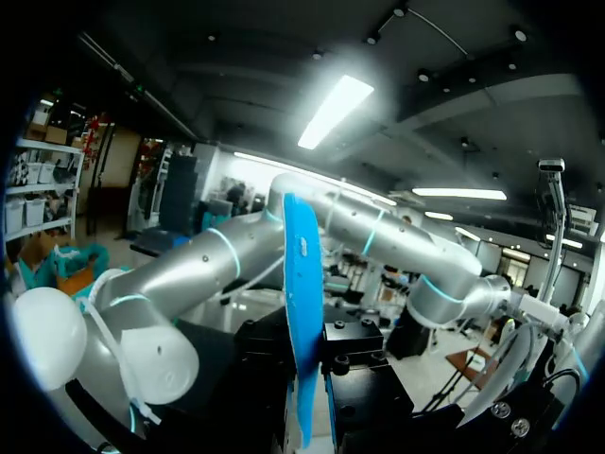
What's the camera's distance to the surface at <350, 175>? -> 5170 millimeters
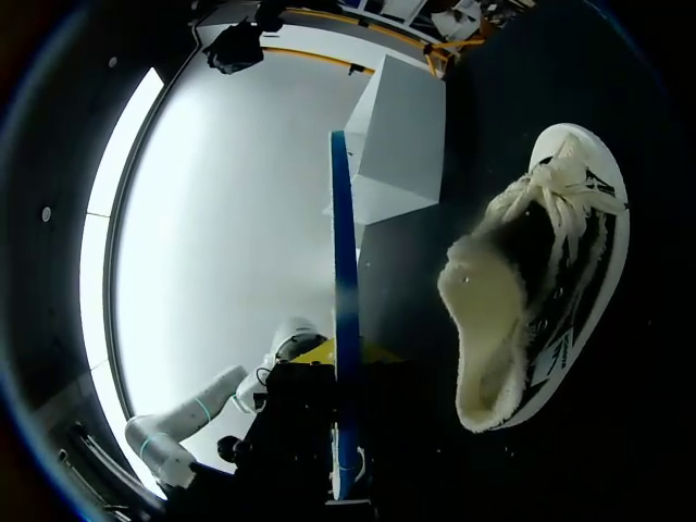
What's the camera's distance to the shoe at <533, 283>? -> 81 millimeters
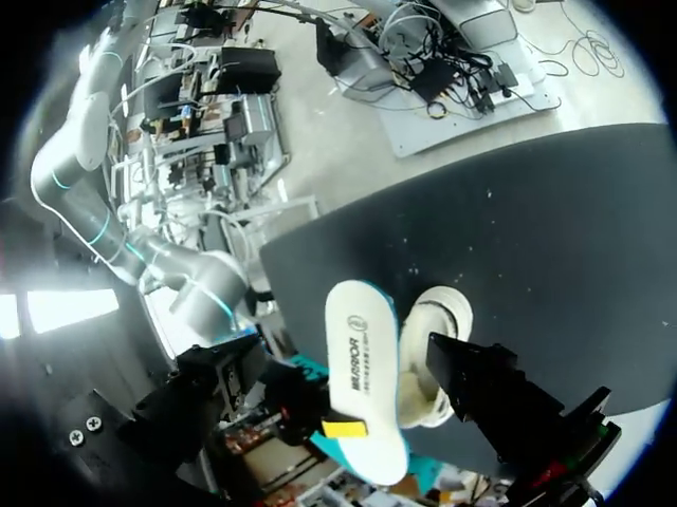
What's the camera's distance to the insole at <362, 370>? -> 159 millimeters
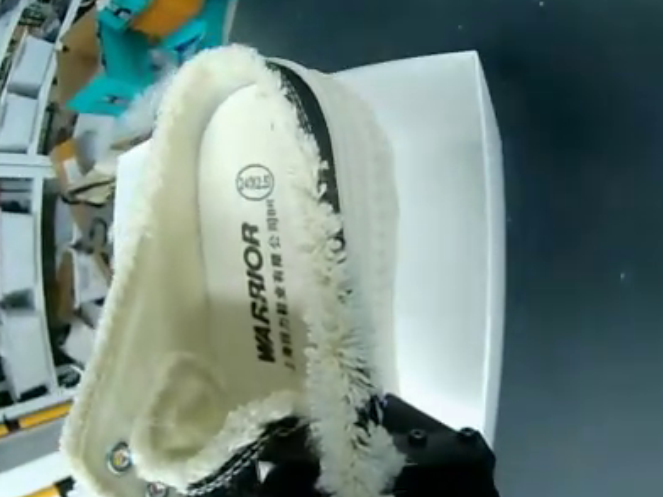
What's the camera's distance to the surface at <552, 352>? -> 230 millimeters
